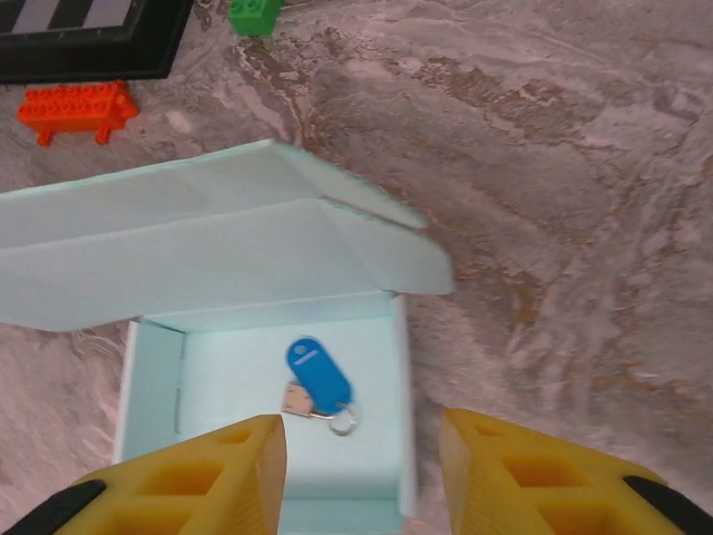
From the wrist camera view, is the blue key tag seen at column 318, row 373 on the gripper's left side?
yep

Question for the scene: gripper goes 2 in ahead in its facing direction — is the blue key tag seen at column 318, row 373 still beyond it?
yep

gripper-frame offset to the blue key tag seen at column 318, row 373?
left: 0.9 in / down: 3.5 in / forward: 5.1 in

